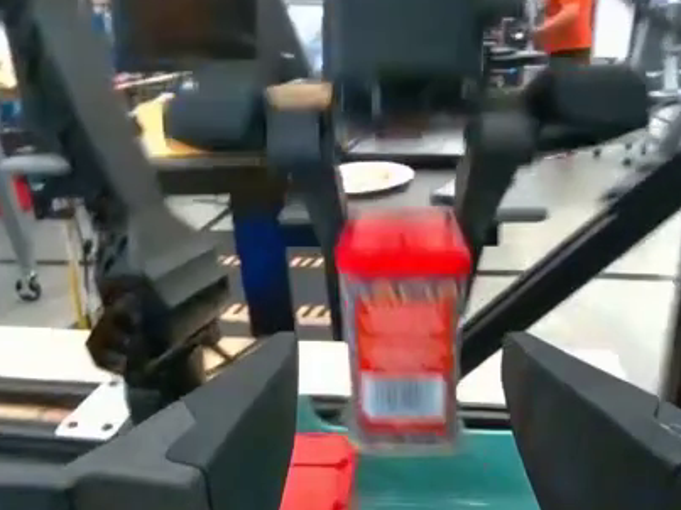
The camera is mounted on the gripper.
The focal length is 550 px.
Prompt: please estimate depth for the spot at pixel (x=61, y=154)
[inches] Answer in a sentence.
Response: I'd estimate 13.7 inches.

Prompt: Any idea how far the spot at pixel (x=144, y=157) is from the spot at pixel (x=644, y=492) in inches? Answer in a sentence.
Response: They're about 14.3 inches apart.

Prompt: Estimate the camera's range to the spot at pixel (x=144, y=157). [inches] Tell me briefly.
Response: Approximately 14.5 inches.

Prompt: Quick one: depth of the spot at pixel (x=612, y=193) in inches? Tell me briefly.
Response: 10.9 inches or so.

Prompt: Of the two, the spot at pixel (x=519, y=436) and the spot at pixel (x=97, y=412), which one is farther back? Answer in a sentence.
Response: The spot at pixel (x=97, y=412) sits farther back.

